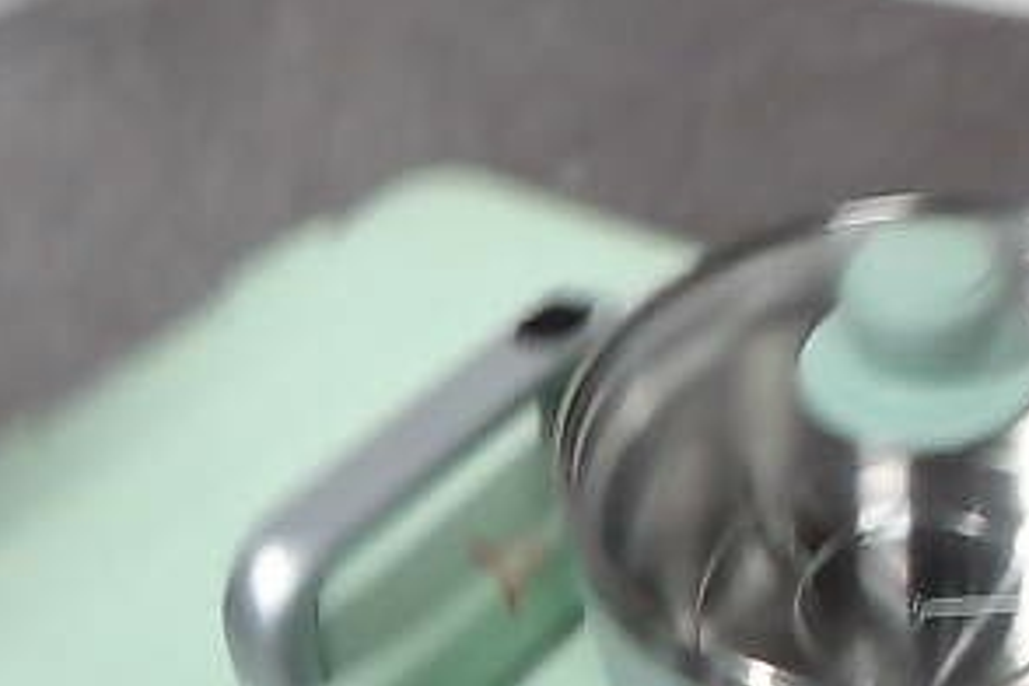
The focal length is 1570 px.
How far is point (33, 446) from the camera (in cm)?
47.4
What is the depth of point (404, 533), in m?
0.408
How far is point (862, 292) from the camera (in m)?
0.303
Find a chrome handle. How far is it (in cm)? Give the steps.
Pixel: (274, 631)
Edge pixels: (238, 669), (514, 325)
Span in pixels = sqrt((514 - 238)^2 + (669 - 325)^2) = 441 px
Real span: about 11.3 cm
Distance from the camera = focal length * real span / span in pixels = 1570 * 11.3 / 441 = 40.2 cm
